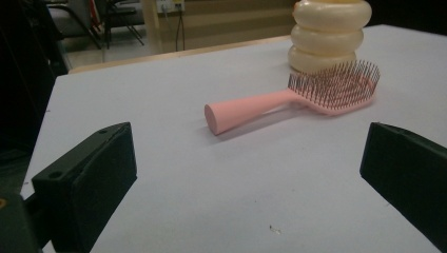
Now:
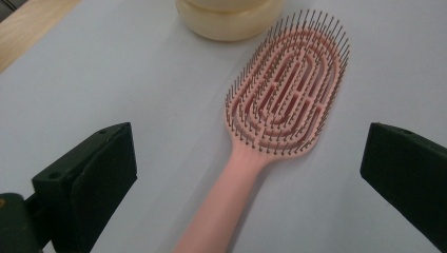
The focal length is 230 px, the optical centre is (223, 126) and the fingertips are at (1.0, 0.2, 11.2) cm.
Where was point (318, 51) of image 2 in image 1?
[358, 80]
